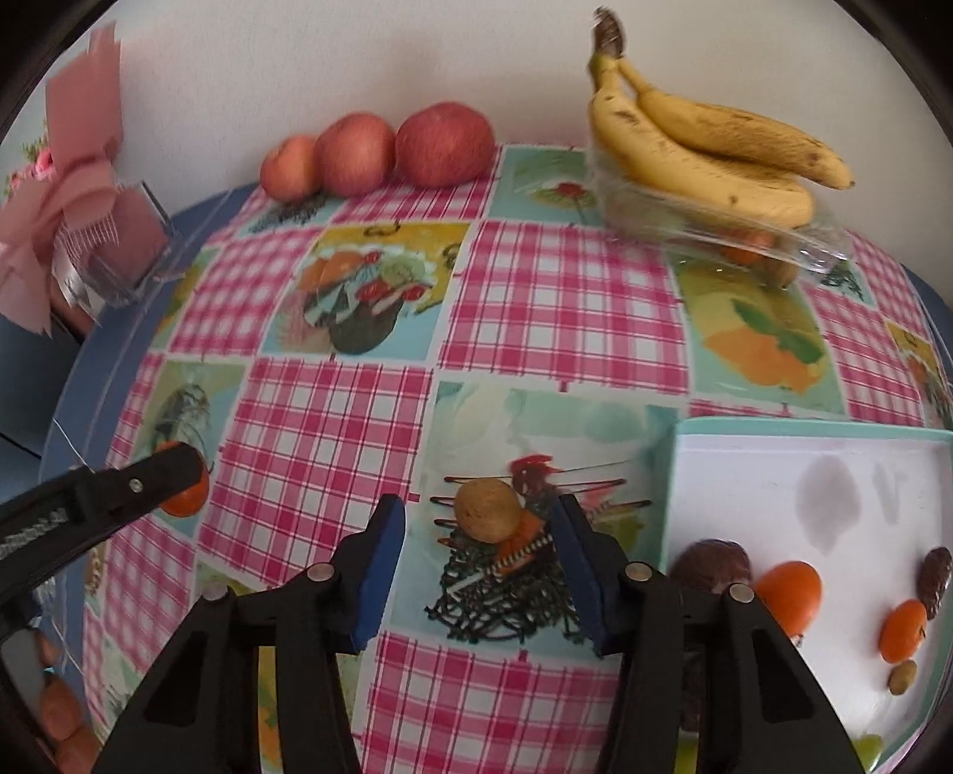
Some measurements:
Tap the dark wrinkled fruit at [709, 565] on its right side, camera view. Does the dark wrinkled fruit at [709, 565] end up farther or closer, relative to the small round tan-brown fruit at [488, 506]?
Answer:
closer
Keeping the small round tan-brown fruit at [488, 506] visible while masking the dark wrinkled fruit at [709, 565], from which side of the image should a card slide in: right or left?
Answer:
right
